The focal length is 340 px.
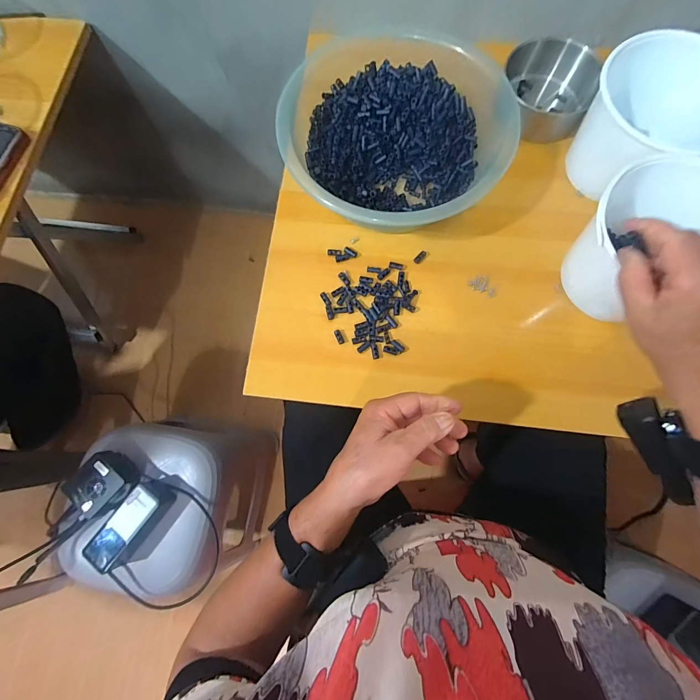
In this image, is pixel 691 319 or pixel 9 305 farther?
pixel 9 305

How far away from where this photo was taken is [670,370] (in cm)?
26.0

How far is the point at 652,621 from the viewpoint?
1.569 ft

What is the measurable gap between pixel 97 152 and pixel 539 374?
4.113ft

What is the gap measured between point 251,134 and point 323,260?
485 mm

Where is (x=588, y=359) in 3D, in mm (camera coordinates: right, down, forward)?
(285, 11, 408)

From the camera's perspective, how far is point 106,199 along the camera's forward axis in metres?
1.07

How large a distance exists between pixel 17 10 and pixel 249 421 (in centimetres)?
85.6

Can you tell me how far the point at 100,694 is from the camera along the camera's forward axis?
2.622ft

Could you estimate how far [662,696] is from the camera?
177 millimetres

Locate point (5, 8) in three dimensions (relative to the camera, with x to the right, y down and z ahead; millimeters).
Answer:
(-547, -543, 542)

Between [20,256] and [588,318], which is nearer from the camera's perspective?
[588,318]

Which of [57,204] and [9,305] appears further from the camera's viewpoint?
[57,204]

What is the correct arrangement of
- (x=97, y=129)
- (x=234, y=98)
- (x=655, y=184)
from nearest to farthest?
(x=655, y=184) < (x=234, y=98) < (x=97, y=129)

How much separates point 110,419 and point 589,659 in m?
1.05

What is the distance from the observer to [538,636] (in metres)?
0.21

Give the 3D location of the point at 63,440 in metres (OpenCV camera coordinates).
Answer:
(-0.664, 0.211, 0.791)

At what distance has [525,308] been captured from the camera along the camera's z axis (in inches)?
17.05

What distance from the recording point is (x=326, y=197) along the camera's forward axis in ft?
1.26

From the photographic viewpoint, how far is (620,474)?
0.42m

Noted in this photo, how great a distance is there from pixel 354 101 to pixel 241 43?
318 mm

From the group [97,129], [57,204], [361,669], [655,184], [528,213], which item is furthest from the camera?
[57,204]
